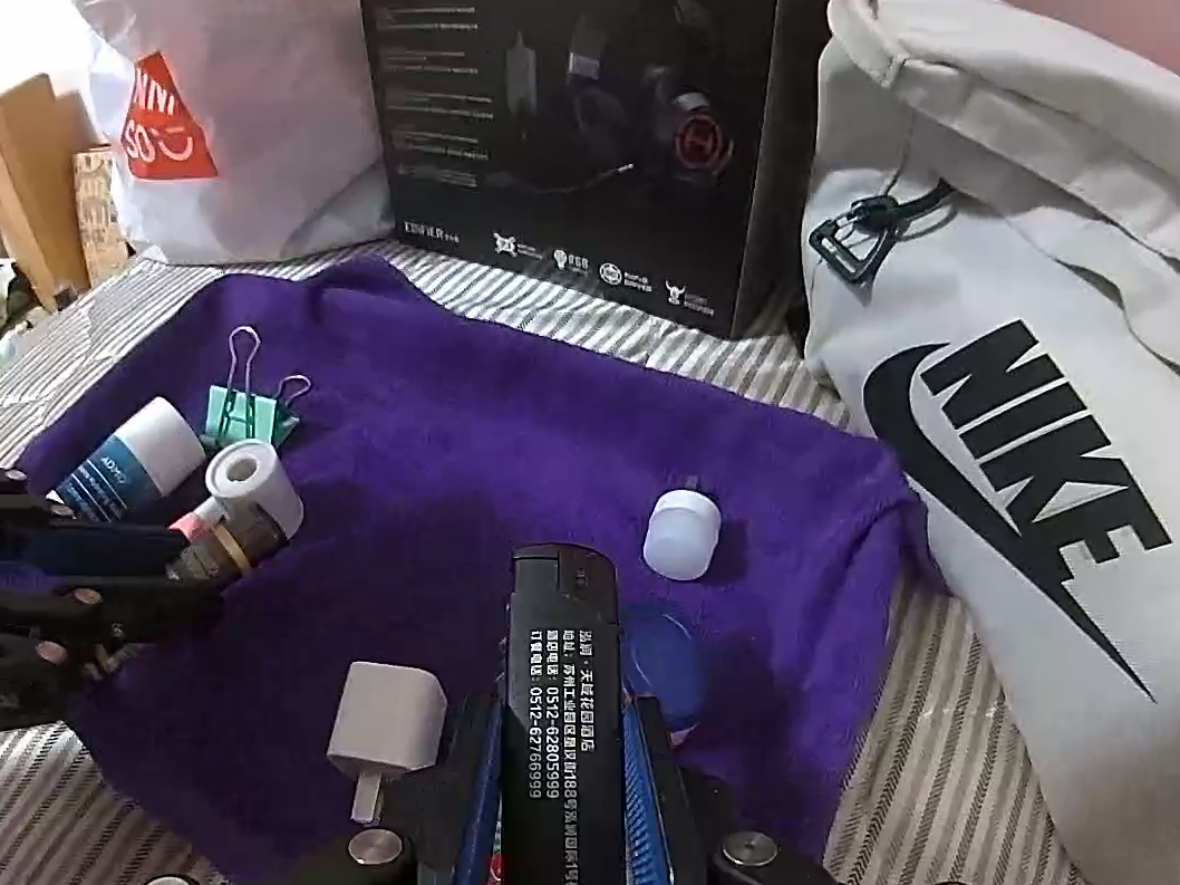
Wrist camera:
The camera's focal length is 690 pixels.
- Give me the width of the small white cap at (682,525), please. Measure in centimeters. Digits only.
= 2.3
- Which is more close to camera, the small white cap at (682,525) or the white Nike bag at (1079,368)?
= white Nike bag
